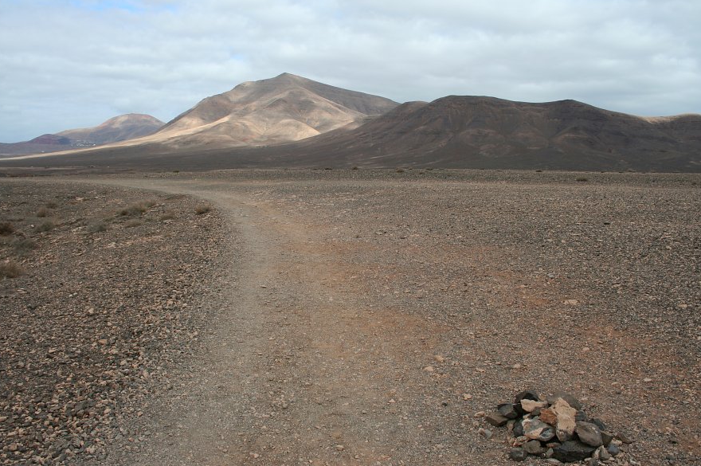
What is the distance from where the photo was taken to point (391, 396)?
5.69 meters

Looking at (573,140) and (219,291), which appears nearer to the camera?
(219,291)

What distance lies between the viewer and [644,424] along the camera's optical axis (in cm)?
502

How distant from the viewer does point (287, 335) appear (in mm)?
7189

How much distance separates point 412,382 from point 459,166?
60.8 metres

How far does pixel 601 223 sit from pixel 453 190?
7560mm

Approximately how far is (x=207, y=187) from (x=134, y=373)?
874 inches

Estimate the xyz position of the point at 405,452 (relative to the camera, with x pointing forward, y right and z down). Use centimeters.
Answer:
(479, 49, 197)

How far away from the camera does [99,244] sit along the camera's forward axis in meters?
14.2

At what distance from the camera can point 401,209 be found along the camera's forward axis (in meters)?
16.1

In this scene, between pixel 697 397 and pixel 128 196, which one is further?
pixel 128 196

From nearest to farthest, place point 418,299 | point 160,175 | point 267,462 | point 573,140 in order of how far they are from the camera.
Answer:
point 267,462
point 418,299
point 160,175
point 573,140

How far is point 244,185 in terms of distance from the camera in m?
27.9

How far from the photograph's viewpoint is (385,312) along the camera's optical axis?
8.00m

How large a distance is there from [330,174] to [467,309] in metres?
23.1

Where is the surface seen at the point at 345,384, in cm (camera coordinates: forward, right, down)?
(594, -6, 169)

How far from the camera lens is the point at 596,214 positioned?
1331 centimetres

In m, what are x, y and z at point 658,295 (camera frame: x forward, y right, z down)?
(7.92, 4.52, 0.91)

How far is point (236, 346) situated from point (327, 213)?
10001mm

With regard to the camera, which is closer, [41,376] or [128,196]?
[41,376]

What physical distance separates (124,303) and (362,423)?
5373 millimetres

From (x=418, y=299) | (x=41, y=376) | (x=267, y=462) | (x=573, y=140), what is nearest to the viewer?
(x=267, y=462)

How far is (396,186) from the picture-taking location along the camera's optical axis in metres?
21.6
